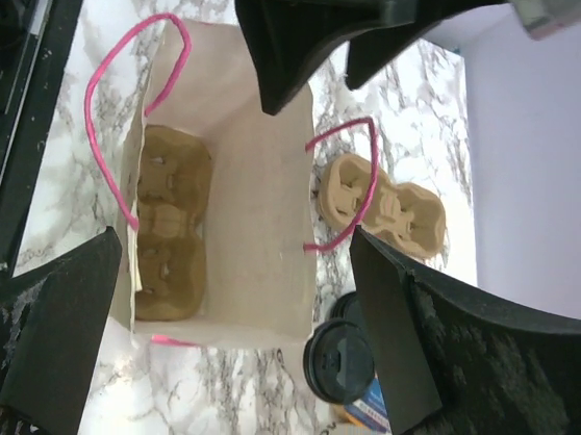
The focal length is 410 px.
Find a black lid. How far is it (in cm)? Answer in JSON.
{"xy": [338, 366], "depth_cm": 43.8}
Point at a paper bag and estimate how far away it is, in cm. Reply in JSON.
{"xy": [258, 221], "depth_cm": 37.1}
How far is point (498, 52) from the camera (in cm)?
77.5
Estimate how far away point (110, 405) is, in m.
0.45
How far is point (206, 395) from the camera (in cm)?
48.8
